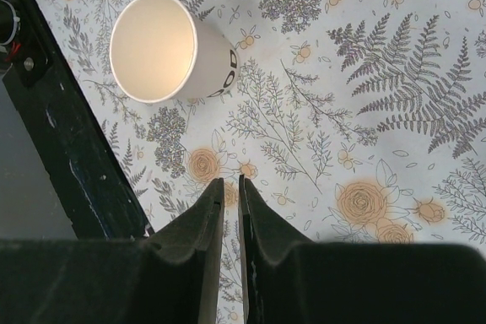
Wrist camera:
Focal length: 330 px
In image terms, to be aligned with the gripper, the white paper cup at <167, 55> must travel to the right.
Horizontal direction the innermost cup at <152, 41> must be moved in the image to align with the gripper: right.
